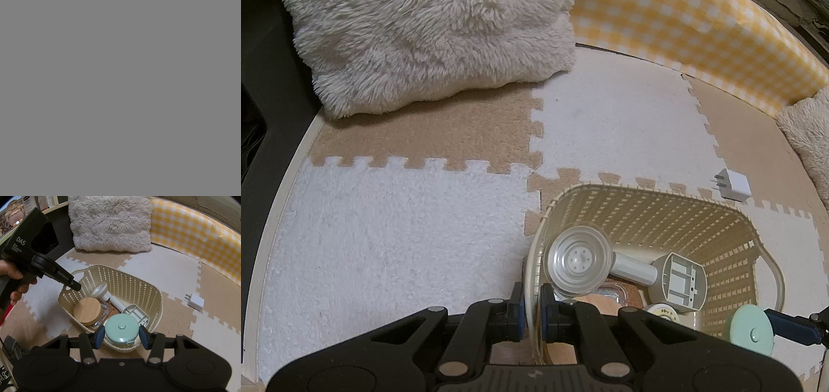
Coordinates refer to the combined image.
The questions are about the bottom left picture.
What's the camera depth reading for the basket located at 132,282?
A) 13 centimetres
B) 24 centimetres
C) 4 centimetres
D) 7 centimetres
B

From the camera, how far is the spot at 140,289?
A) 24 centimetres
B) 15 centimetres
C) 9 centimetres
A

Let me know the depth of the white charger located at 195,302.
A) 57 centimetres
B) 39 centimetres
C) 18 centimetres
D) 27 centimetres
D

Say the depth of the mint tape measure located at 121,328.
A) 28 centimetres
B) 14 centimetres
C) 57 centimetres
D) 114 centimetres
B

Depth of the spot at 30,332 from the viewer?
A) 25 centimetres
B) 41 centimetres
A

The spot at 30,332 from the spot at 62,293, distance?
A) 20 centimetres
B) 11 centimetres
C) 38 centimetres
A

